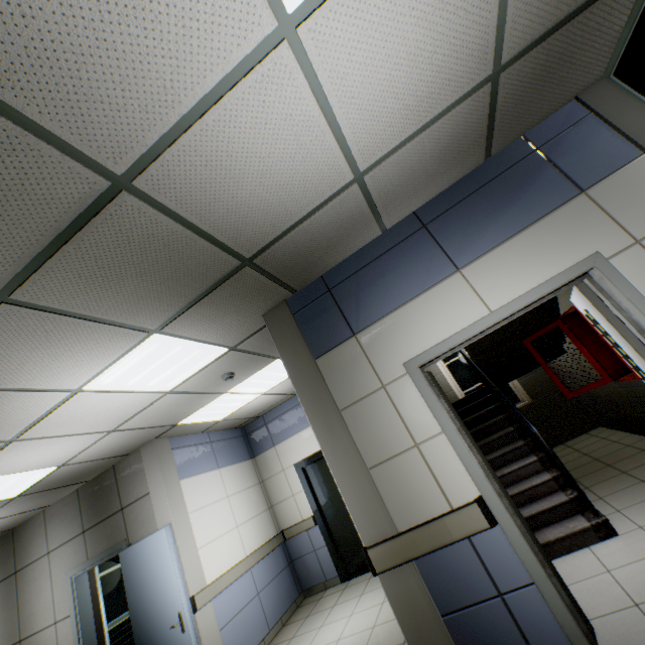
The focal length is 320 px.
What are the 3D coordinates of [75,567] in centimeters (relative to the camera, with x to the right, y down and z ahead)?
(-389, 386, 507)

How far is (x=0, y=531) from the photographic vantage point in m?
5.57

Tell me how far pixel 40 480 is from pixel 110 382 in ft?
9.18

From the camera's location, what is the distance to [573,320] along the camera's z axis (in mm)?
4520

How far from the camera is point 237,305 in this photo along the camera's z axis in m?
2.88

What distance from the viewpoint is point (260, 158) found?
1.75 m

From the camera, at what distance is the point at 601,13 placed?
194 centimetres

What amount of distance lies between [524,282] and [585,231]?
53 centimetres

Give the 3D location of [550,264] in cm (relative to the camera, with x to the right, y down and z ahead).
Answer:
(166, -42, 235)

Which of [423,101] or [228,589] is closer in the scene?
[423,101]

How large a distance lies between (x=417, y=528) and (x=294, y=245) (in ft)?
7.41

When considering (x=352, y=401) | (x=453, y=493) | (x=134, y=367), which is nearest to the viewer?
(x=453, y=493)

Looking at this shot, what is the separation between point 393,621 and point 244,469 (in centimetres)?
363

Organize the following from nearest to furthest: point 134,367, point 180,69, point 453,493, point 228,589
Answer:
point 180,69
point 453,493
point 134,367
point 228,589

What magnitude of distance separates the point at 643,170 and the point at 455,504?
105 inches

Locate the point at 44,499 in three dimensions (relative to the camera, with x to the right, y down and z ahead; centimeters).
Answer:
(-443, 282, 514)

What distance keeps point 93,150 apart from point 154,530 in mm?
5196

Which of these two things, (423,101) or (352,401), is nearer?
(423,101)

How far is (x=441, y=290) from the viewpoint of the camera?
2.61 metres

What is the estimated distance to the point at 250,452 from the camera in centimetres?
684

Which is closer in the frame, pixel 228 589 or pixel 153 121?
pixel 153 121

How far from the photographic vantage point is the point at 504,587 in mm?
2074

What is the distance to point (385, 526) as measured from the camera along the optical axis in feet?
7.84
